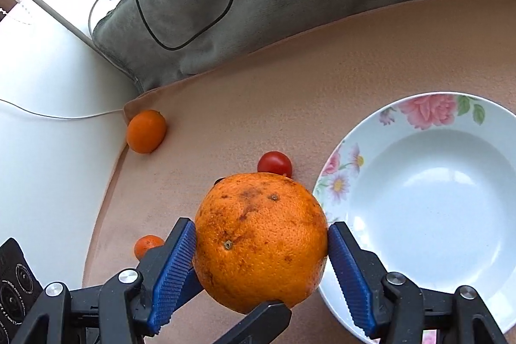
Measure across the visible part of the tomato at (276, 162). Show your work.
Physical size ≈ 3.0 cm
Endpoints: (259, 159), (292, 166)
Size in pixels = √((292 - 259)² + (166 - 159)²) = 34 px
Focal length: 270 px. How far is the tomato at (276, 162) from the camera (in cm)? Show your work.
Distance = focal length × physical size / size in pixels = 270 × 3.0 / 34 = 23.8 cm
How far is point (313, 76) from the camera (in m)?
0.289
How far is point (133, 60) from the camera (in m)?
0.448
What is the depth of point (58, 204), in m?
0.369
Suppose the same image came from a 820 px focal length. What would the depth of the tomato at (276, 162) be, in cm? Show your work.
Distance = focal length × physical size / size in pixels = 820 × 3.0 / 34 = 72.4 cm
